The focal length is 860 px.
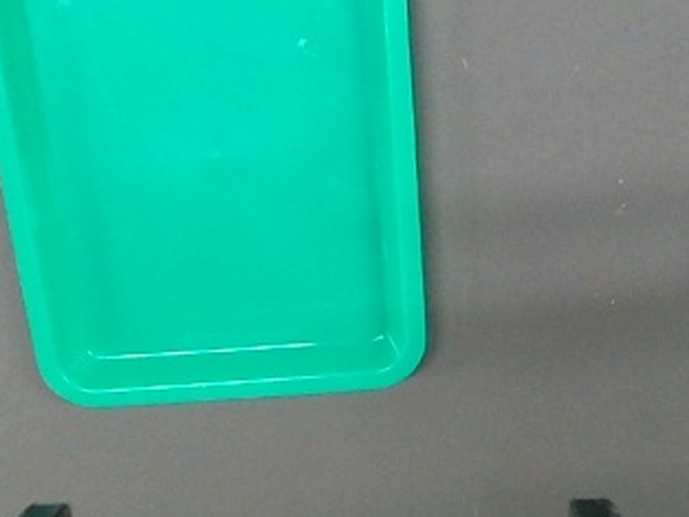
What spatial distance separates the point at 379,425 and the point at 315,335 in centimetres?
8.5

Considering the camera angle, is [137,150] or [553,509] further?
[553,509]

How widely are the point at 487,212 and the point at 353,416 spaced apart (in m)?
0.18

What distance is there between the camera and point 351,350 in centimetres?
59.6

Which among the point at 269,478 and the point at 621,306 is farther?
the point at 269,478

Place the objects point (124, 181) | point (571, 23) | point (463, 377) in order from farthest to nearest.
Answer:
point (463, 377), point (124, 181), point (571, 23)

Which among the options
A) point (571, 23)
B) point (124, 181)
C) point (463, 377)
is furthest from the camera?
point (463, 377)

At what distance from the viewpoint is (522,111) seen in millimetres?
551

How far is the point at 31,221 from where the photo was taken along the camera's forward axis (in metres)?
0.55

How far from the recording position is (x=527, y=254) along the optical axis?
0.58 meters

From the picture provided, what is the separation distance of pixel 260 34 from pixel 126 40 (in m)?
0.09

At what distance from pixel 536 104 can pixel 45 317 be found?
352 millimetres

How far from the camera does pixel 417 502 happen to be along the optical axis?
64.3 centimetres

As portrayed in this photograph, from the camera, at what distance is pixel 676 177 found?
562 mm

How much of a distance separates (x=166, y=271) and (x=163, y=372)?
0.07 m

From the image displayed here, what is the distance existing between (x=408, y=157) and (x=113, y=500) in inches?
13.51

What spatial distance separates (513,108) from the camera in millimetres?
550

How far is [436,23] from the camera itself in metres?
0.54

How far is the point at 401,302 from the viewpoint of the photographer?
56.9cm

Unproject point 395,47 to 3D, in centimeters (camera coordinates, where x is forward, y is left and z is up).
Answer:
(51.4, -3.1, 12.8)

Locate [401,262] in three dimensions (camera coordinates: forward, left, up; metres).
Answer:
(0.559, -0.038, -0.003)

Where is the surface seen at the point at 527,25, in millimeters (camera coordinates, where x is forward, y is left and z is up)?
(534, -116, 148)
